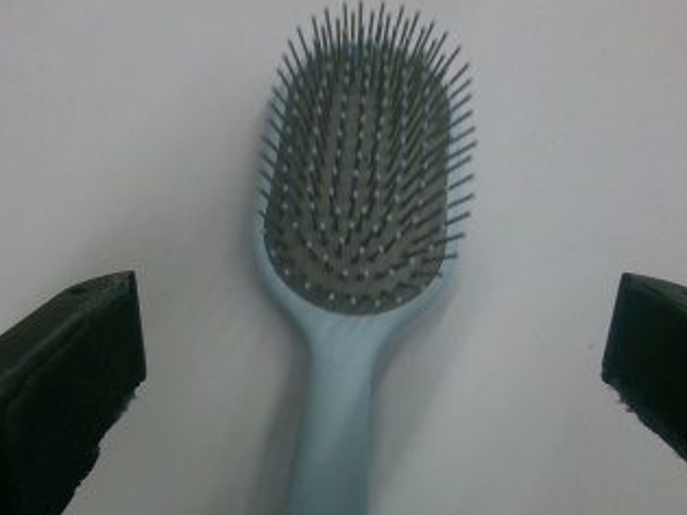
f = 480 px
In camera coordinates, the spot at pixel 363,409 has a depth of 6in.
Judging by eye, the spot at pixel 136,129 is 7in from the camera.
The range from the camera to the spot at pixel 27,372 is 2in.
The straight-line distance between the spot at pixel 450,33 and the spot at pixel 27,372 is 8in.
